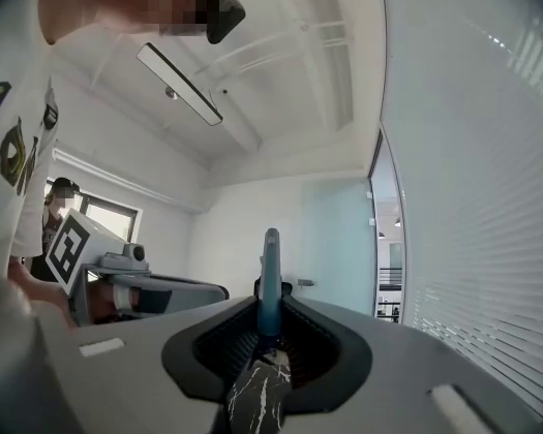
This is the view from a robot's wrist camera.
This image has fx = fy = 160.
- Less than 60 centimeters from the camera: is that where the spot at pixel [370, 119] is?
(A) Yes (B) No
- (B)
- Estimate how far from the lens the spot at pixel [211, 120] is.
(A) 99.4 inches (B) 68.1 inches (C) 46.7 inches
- (B)
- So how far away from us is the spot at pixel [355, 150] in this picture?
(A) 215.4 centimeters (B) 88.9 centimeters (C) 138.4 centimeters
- (A)
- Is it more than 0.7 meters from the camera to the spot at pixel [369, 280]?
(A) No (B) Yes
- (B)
